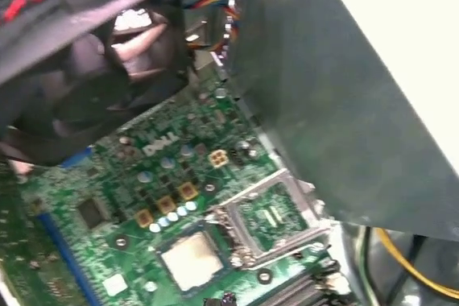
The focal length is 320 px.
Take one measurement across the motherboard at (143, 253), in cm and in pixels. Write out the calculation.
Physical span ≈ 18.5 cm
Edges: (14, 297), (309, 199)
Apparent span = √((309 − 14)² + (297 − 199)²) = 311 px
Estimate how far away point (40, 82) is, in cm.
12.3
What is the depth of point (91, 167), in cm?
23.4
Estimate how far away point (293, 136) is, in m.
0.197
